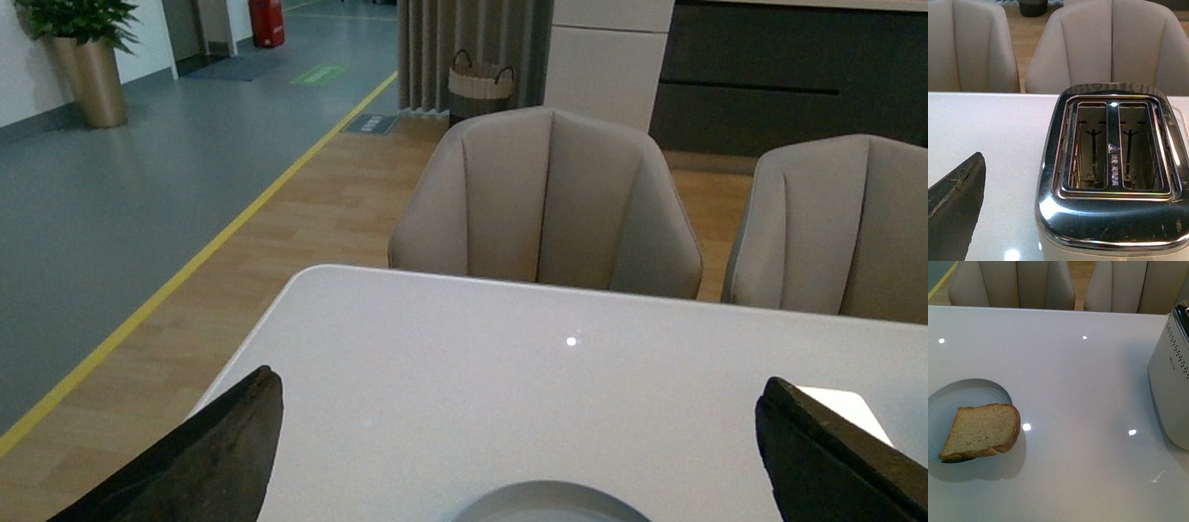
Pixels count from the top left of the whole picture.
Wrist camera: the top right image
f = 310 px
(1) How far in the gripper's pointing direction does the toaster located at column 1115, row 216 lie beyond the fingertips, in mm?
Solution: 97
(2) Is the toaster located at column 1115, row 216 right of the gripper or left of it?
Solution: right
